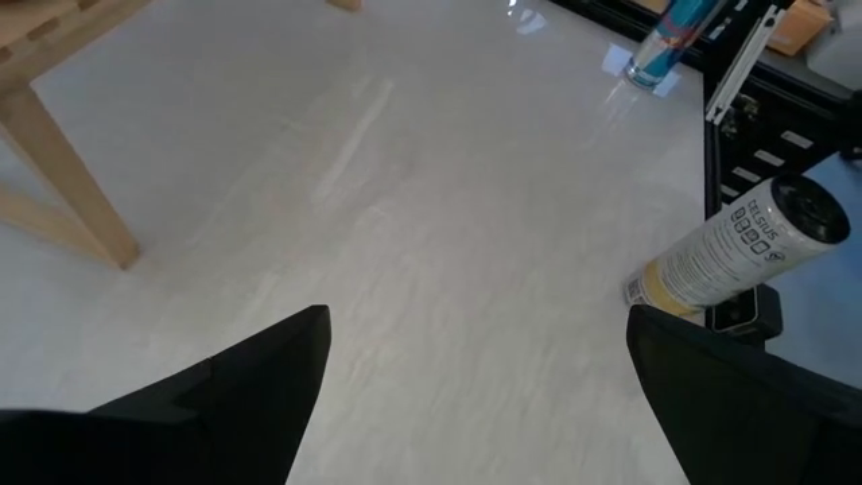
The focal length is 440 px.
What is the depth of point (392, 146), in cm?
41.8
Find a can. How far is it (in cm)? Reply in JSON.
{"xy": [783, 224], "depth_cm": 26.4}
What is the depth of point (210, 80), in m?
0.40
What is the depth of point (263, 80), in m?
0.42
